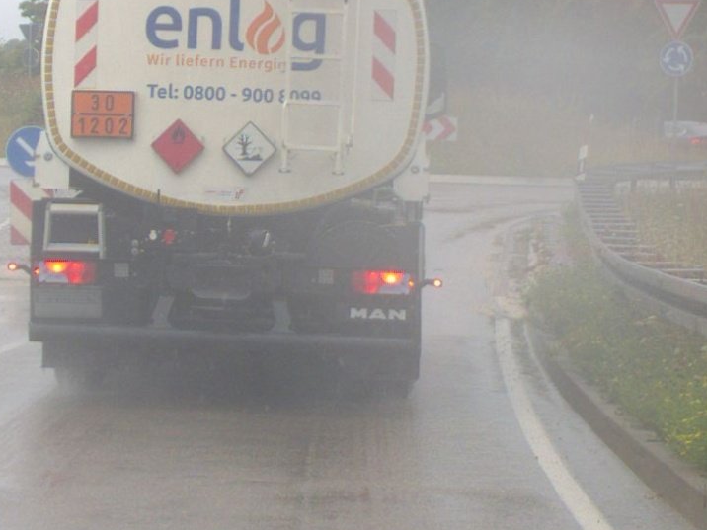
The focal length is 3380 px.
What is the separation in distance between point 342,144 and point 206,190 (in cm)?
87

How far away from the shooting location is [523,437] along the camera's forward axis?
20.5 meters

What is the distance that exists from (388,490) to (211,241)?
1.84 meters

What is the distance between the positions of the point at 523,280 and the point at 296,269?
4.50 ft

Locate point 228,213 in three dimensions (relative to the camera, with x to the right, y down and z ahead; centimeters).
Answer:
(-76, -31, 2056)

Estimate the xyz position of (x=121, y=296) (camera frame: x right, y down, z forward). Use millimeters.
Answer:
(-1398, 193, 20450)

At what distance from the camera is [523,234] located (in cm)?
2061

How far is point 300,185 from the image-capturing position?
20.6 metres

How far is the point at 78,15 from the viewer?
20.5m

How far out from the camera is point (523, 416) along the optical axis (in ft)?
67.8

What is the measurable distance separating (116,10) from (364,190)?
188 centimetres

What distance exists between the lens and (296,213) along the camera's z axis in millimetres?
20577

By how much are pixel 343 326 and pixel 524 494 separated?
4.90 feet

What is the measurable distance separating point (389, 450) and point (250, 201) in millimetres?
1720

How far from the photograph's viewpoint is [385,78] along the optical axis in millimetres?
20555

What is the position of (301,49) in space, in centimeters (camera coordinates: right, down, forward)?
(-31, -130, 2058)

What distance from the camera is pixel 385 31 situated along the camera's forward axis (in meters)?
20.5

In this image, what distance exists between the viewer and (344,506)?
20509mm
